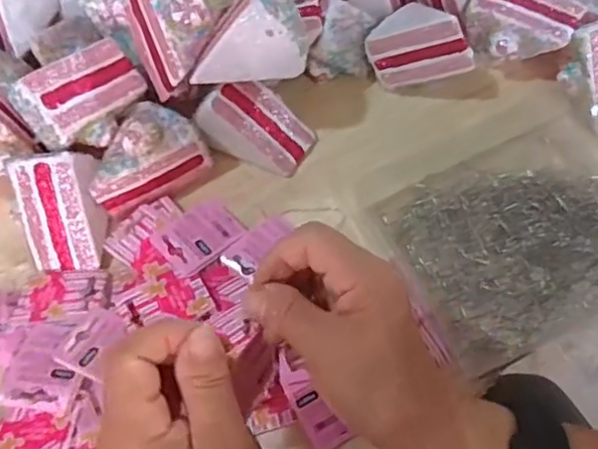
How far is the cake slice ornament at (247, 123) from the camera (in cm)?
49.2
